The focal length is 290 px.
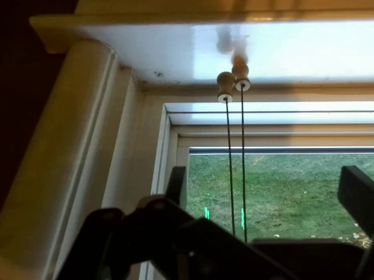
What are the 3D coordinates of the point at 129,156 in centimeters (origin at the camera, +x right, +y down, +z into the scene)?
(-5.7, 1.6, 28.9)

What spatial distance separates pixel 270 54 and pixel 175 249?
0.770 feet

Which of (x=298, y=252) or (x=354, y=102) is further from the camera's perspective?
(x=354, y=102)

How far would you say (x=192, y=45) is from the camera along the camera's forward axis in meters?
0.277

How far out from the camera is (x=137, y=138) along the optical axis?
30.5 centimetres

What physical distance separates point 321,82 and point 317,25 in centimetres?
7.9

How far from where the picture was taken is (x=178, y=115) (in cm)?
34.3

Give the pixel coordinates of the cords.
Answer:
(244, 155)

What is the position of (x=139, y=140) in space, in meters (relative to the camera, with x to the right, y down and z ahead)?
(-0.049, 0.001, 0.303)

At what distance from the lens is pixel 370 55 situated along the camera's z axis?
0.270m

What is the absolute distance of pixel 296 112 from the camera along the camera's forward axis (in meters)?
0.334

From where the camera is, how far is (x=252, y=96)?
0.320 metres

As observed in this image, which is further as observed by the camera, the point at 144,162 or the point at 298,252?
the point at 144,162

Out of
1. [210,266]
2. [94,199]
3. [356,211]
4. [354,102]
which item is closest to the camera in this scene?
[210,266]

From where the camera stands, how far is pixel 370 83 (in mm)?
304

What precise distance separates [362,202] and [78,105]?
0.219m

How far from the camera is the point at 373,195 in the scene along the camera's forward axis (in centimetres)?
12.2

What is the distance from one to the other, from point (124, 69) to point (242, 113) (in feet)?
0.436
